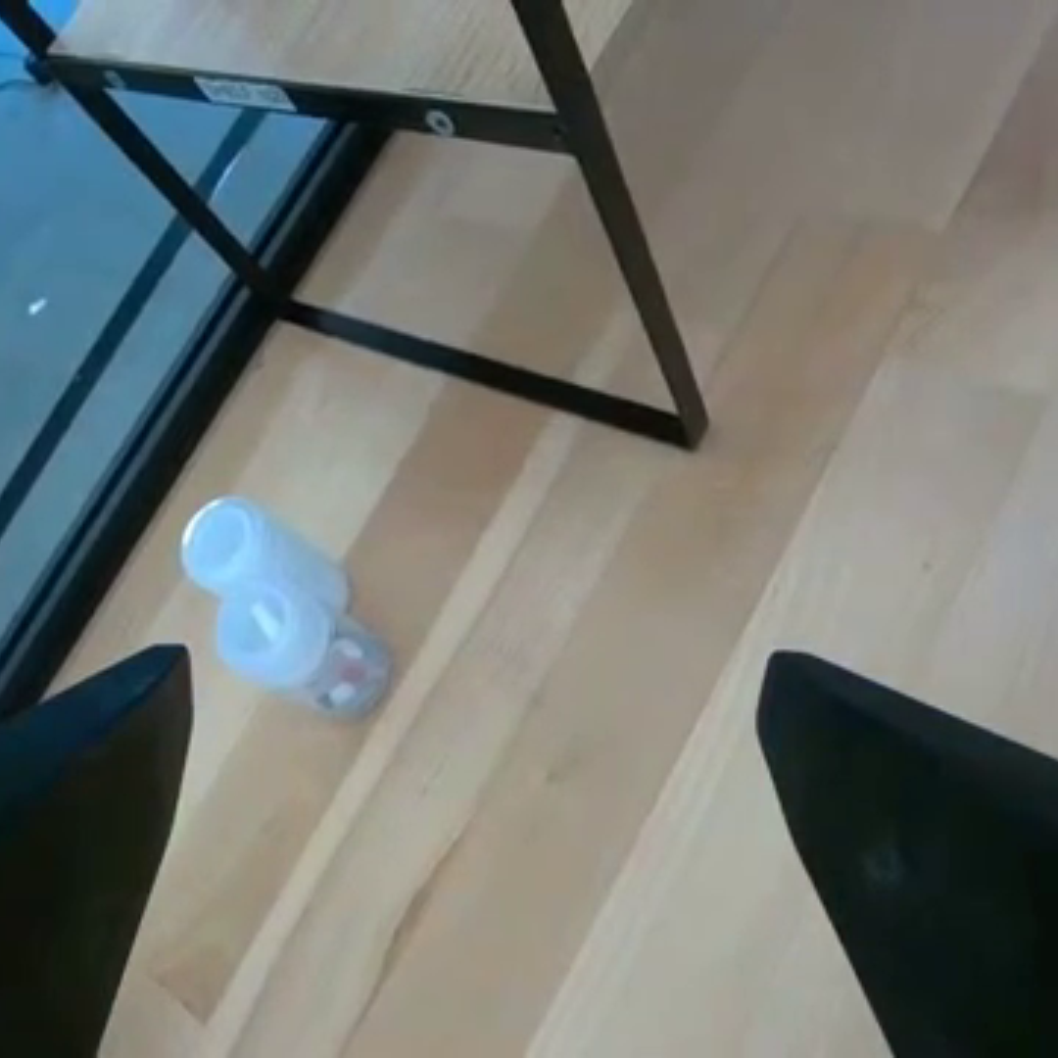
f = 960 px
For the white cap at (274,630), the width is 0.04m.
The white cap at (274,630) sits 0.29m from the camera.
